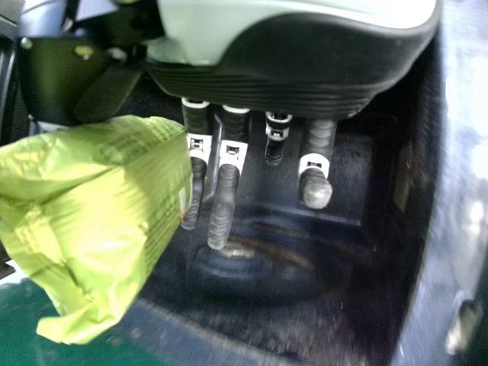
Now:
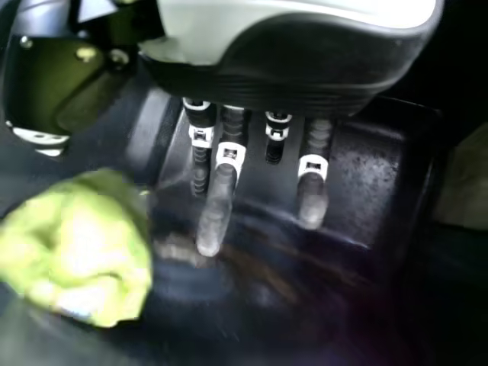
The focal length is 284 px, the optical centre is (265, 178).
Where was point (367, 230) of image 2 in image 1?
[356, 212]
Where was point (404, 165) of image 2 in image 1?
[374, 162]
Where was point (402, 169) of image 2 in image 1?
[373, 165]
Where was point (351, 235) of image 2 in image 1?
[345, 217]
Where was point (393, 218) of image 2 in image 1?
[373, 200]
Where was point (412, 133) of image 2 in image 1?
[378, 136]
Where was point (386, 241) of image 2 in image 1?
[370, 218]
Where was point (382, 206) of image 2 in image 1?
[364, 193]
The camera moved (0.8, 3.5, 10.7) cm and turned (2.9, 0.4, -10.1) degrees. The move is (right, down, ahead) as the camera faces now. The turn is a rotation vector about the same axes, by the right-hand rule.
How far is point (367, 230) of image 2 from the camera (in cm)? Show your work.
Same point in image 1: (356, 212)
Lens distortion: too large to triangulate
Depth by eye ≈ 28.4 cm
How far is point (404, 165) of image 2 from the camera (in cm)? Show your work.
Same point in image 1: (374, 162)
Lens distortion: too large to triangulate
Depth by eye ≈ 27.7 cm
